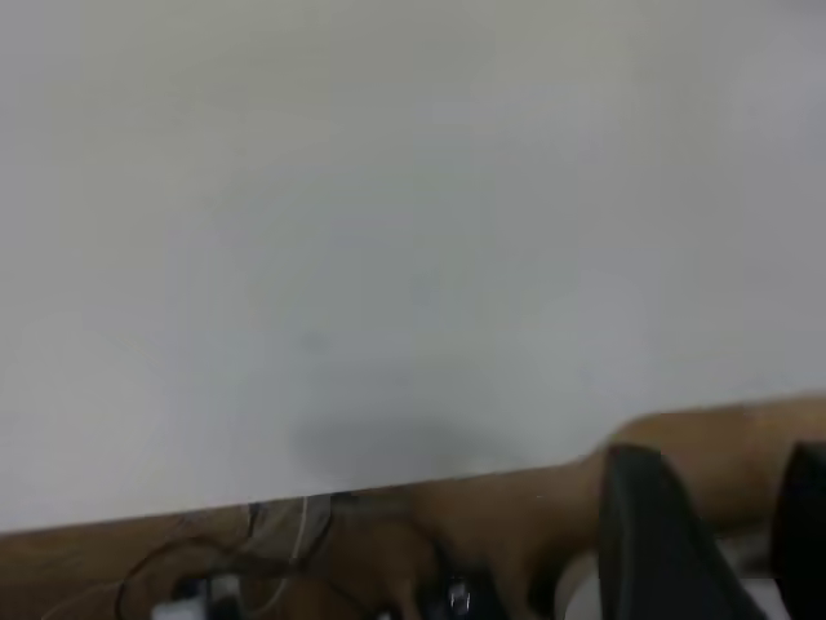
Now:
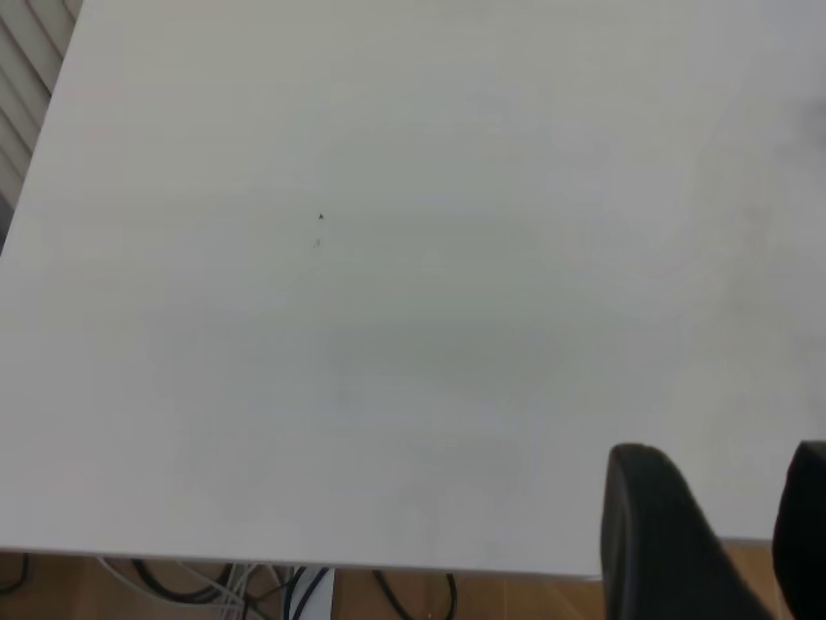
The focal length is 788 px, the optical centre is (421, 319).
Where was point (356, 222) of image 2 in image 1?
[266, 158]
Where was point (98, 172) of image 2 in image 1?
out of view
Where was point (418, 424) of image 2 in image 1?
[374, 357]
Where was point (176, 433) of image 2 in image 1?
[153, 410]
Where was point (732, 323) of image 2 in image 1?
[651, 198]
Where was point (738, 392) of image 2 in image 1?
[662, 268]
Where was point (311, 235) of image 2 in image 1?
[224, 182]
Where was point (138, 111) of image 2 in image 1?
[2, 70]
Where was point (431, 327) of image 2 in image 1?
[366, 259]
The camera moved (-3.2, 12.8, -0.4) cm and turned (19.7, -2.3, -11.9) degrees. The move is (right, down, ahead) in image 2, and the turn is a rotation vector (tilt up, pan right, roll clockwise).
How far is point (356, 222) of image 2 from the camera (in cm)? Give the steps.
Match in image 1: (266, 158)
Lens distortion: small
Without the rotation = (266, 158) rotated by (-19.7, 2.3, 11.9) degrees = (309, 405)
Disparity in y = 405 - 222 = 183 px
Pixels from centre = 405 - 319 = 86 px
Depth = (focal length * move down - pixels from centre * move ahead) / disparity = (788 * 12.8 - 86 * (-0.4)) / 183 = (10086.4 - (-34.4)) / 183 = 10120.8 / 183 = 55.3 cm
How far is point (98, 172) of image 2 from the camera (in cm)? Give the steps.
Match in image 1: out of view, so can't triangulate
Depth by eye ~ 57.9 cm
